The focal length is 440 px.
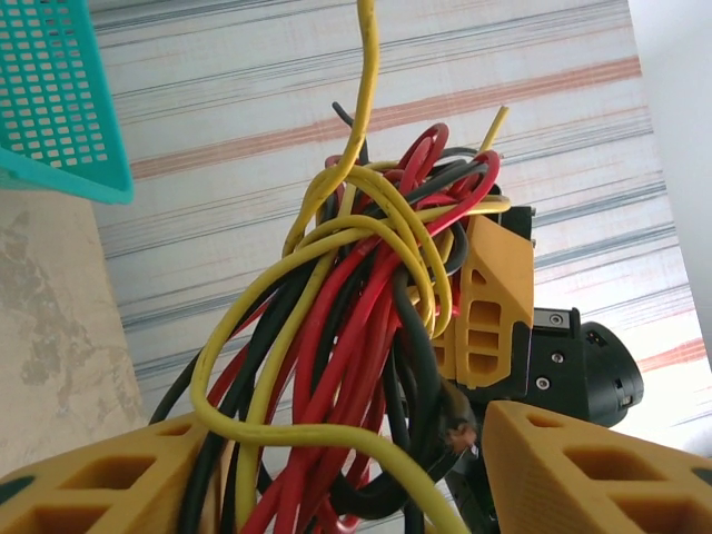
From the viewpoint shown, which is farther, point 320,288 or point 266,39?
point 266,39

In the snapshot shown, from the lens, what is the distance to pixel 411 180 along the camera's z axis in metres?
0.119

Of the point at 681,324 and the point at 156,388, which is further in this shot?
the point at 681,324

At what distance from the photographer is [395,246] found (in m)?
0.099

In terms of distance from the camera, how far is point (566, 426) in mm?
77

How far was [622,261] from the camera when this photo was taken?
2.531 feet

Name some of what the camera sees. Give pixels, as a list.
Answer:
- cables (356, 334)

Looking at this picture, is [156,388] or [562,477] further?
[156,388]

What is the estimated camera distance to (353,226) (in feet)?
0.339

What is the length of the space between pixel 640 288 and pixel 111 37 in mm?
978

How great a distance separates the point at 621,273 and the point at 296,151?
60.9 centimetres

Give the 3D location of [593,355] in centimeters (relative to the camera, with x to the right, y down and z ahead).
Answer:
(14.2, 5.4, 25.3)

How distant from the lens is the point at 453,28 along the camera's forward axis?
2.384 ft

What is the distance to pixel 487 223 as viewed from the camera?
0.479 feet

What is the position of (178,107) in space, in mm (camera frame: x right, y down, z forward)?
(-269, -243, 669)

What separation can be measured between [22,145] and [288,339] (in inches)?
18.05

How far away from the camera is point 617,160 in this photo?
0.769 meters

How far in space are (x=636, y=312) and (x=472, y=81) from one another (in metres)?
0.505
